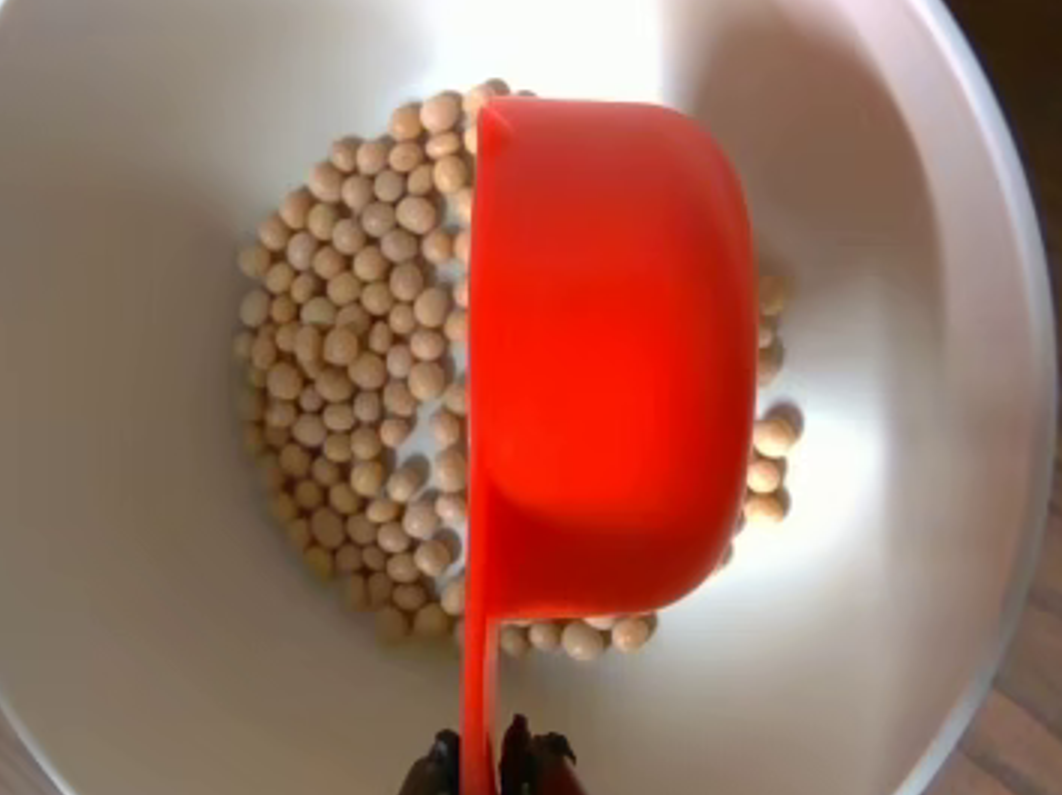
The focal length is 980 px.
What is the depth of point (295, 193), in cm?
19.3
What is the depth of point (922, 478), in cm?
13.4
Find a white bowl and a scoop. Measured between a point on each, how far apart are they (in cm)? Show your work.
White bowl: pixel (175, 61), depth ≈ 16.2 cm
Scoop: pixel (613, 304), depth ≈ 9.1 cm
Offset in the image plane ≈ 8.2 cm
Depth offset = 16.2 - 9.1 = 7.1 cm
Straight-line distance = sqrt(offset in the image plane^2 + depth offset^2) = sqrt(8.2^2 + 7.1^2) = 10.8 cm
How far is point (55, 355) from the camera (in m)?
0.176
